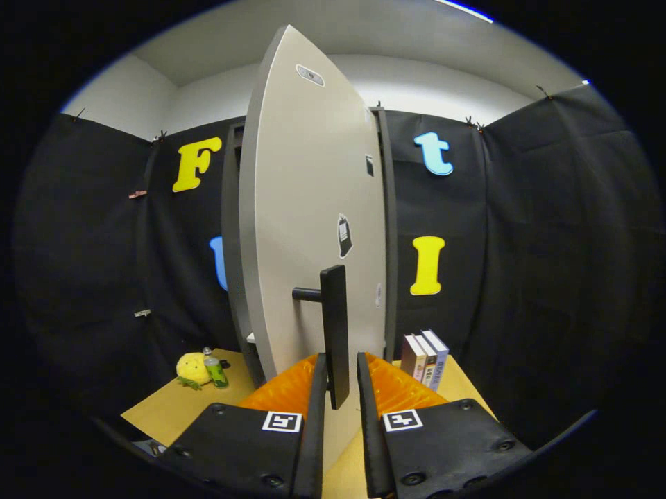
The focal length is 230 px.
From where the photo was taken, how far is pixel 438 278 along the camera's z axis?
945mm

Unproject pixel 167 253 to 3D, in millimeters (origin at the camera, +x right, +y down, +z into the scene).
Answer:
(-757, 10, 840)

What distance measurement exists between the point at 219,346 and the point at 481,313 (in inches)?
50.62

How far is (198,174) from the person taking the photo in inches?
34.14

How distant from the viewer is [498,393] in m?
0.668

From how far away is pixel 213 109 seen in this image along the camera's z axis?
2.918 ft

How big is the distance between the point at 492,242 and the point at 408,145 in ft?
2.164

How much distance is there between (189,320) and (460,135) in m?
1.713

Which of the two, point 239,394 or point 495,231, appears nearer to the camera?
point 239,394

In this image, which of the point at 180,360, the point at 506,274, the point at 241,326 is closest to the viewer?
the point at 241,326

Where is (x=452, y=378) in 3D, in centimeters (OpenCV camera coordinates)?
(41.7, 51.7, 59.4)

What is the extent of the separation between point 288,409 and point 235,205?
0.491 metres

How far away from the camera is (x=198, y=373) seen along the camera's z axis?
0.575 metres

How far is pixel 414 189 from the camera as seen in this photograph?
36.35 inches

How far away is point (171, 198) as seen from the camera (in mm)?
863

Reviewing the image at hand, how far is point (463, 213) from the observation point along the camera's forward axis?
0.929 meters

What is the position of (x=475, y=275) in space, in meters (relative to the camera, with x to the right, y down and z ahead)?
(0.685, 0.138, 0.936)

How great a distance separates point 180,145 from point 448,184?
136.2cm

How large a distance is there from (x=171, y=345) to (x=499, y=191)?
71.76 inches

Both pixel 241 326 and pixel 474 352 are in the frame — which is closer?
pixel 241 326

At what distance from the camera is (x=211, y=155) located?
867 mm

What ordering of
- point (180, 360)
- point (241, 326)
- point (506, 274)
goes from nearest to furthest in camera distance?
point (241, 326)
point (180, 360)
point (506, 274)

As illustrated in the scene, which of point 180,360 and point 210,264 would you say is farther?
point 210,264
